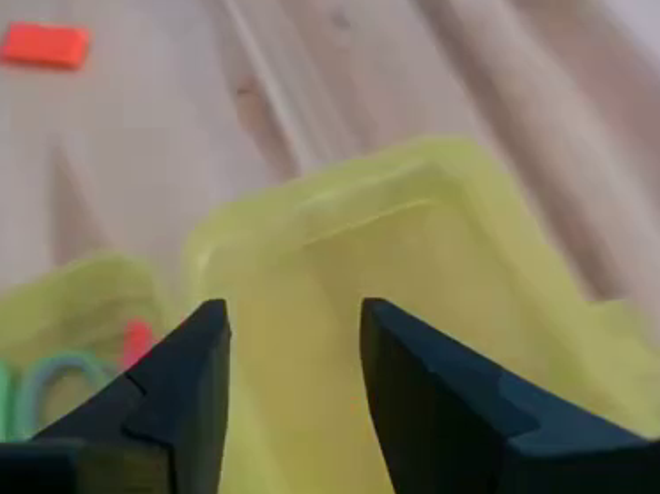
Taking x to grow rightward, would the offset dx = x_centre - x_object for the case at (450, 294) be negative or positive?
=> negative
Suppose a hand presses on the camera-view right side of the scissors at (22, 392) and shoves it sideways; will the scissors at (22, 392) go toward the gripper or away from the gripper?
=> away from the gripper
